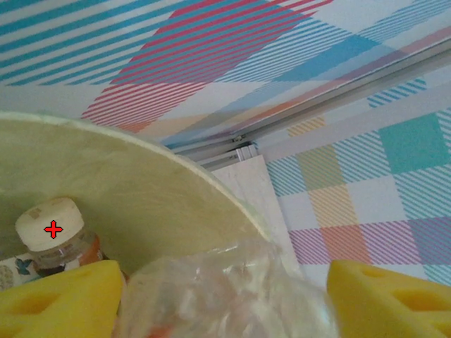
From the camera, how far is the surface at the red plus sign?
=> approximately 14.8cm
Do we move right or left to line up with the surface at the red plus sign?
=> left
